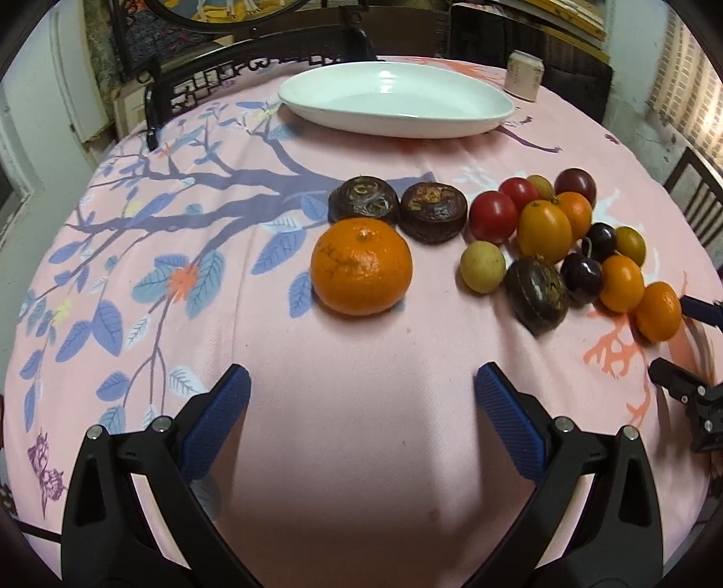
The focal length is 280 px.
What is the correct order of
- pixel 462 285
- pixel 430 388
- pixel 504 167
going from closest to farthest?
pixel 430 388, pixel 462 285, pixel 504 167

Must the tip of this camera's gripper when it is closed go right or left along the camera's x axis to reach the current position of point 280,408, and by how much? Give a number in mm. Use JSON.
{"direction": "left", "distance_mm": 33}

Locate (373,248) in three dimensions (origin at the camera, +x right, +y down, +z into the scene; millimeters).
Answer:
(5, -15, 110)

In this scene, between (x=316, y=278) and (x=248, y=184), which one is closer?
(x=316, y=278)

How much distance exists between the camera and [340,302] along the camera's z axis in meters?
0.112

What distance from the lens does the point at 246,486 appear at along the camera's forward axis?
84 mm

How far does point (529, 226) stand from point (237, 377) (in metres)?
0.159

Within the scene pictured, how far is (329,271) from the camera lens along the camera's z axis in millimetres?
109

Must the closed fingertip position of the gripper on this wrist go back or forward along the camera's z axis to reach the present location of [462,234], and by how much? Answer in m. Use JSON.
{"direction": "forward", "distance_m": 0.025}

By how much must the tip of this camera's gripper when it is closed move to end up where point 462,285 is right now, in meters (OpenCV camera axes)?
(0.052, -0.036, 0.006)

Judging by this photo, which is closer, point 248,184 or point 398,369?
point 398,369

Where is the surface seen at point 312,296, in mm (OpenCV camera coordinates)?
(-24, 4, 133)

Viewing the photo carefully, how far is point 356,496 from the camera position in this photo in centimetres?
8.4

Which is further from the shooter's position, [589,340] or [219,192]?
[219,192]

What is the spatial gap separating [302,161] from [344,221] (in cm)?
11.1

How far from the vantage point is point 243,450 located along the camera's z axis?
9.3 cm

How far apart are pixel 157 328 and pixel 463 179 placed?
0.224 m

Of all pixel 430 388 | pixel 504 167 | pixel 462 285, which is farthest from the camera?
pixel 504 167

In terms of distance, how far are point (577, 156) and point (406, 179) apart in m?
0.251

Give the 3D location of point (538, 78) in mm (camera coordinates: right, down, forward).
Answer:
(303, -356, 299)

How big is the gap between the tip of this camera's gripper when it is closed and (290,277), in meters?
0.054

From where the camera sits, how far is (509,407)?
78 millimetres

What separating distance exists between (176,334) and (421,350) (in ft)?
0.404

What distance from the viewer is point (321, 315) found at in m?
0.128

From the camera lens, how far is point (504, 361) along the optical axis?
11.3 centimetres

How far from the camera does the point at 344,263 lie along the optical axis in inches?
4.21

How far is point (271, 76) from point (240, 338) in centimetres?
44.5
